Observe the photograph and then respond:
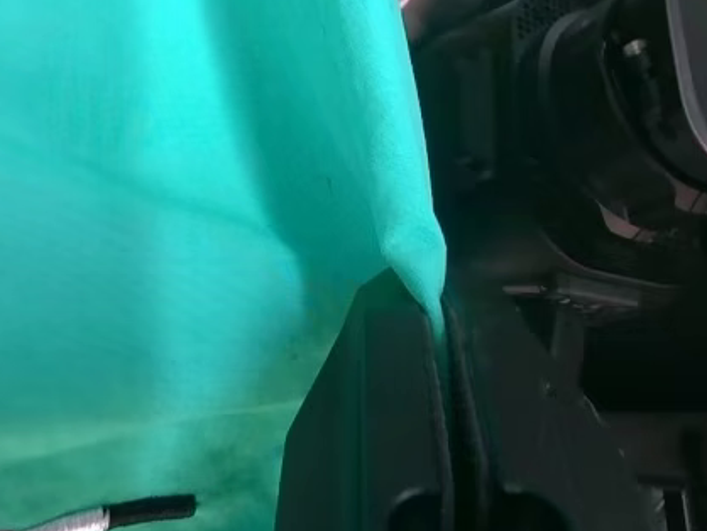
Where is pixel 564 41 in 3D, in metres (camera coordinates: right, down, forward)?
(0.054, -0.058, 0.167)

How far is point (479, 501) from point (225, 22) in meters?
0.09

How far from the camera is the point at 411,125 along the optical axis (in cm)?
8.2

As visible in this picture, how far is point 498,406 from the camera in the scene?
0.07 meters

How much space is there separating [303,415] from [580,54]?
126 mm

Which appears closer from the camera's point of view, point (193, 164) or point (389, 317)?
point (389, 317)

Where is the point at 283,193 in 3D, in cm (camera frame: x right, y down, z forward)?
(-1.1, -1.1, 10.5)

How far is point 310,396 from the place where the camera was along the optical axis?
0.07 meters

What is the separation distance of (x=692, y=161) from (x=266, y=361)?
0.341ft

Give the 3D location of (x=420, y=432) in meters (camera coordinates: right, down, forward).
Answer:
(0.006, 0.016, 0.066)

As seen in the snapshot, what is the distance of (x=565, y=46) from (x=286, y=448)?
0.14 metres

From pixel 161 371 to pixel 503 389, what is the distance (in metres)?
0.05

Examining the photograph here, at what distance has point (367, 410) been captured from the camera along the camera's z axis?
6.8cm

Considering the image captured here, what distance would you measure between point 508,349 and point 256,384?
42 mm

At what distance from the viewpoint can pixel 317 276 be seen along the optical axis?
0.334 feet

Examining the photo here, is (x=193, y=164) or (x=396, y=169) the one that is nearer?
(x=396, y=169)

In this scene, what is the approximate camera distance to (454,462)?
2.74 inches

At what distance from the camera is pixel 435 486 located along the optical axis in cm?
6.1

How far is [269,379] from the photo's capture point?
100 millimetres

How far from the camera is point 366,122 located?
0.08 metres
